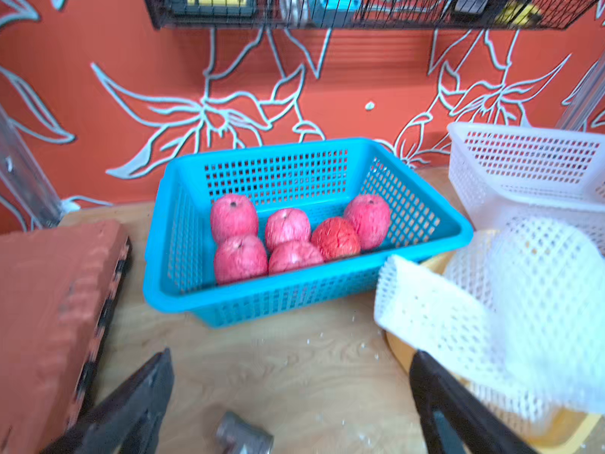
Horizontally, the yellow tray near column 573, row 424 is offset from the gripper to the right.
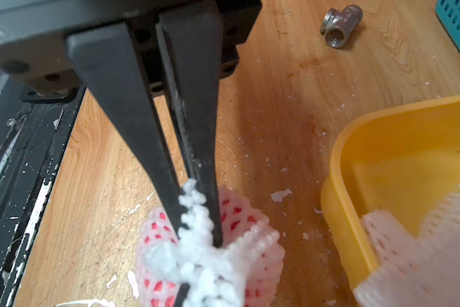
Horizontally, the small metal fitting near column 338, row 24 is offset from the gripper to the right.
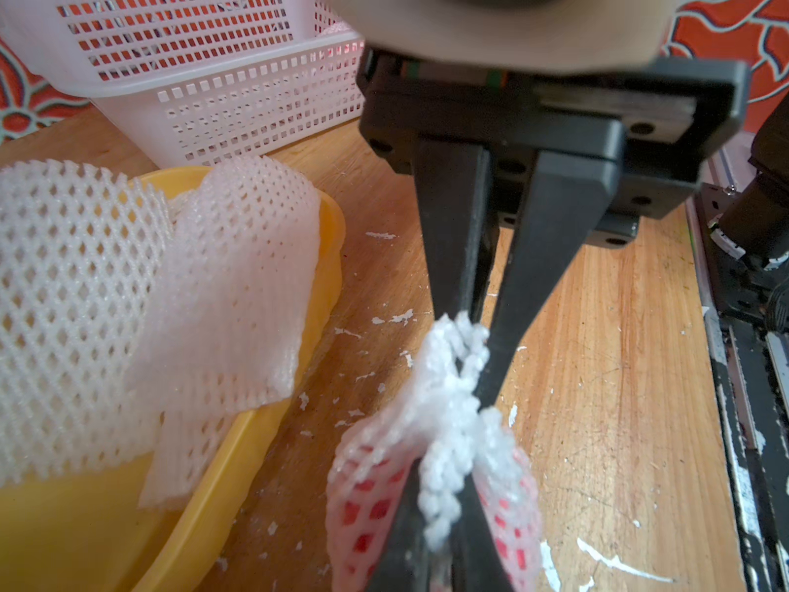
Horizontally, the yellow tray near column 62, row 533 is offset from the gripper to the left.
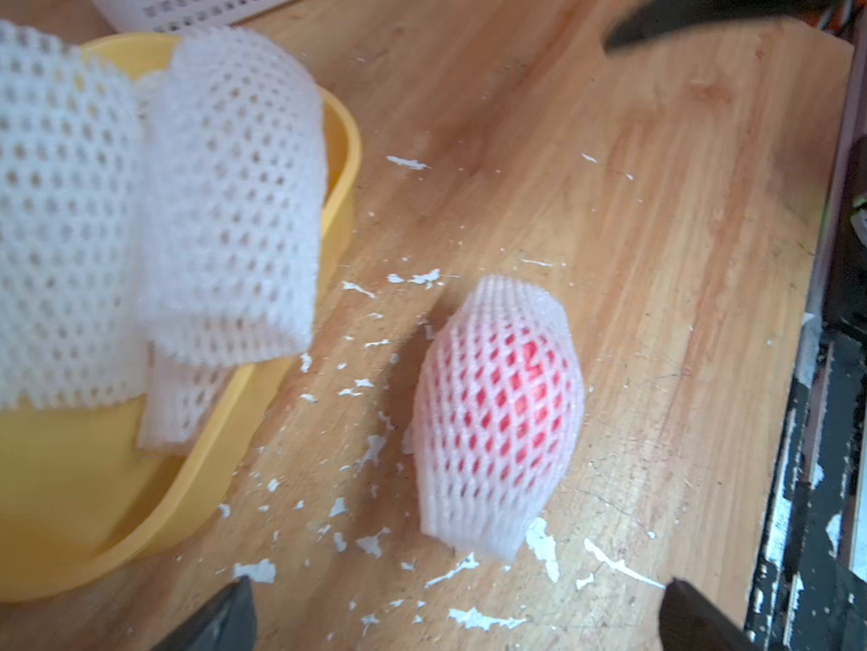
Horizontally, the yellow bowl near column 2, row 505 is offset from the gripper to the left.
